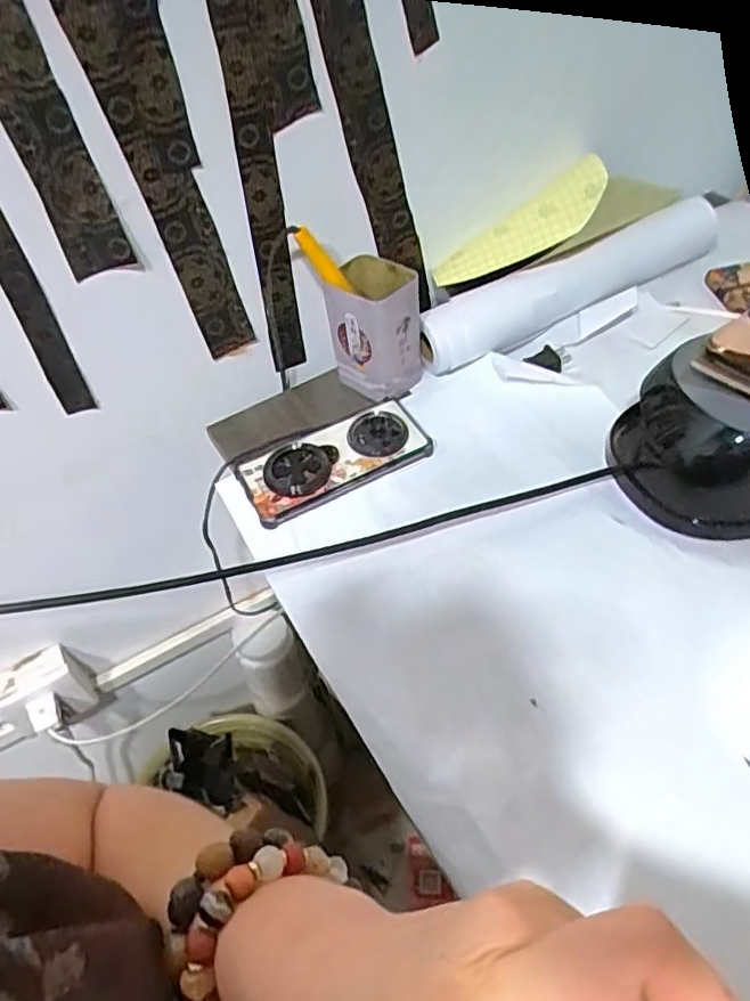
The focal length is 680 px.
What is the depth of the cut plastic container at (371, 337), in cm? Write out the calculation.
Endpoints: (363, 255), (390, 399)
Real size ≈ 13.8 cm
Size in pixels = √((390 − 363)² + (399 − 255)²) = 147 px
Distance from the camera = focal length × real size ÷ size in pixels = 680 × 13.8 ÷ 147 = 63.8 cm
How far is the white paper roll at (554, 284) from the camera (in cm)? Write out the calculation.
Endpoints: (428, 350), (717, 226)
Real size ≈ 32.1 cm
Size in pixels = √((717 − 428)² + (350 − 226)²) = 314 px
Distance from the camera = focal length × real size ÷ size in pixels = 680 × 32.1 ÷ 314 = 69.5 cm
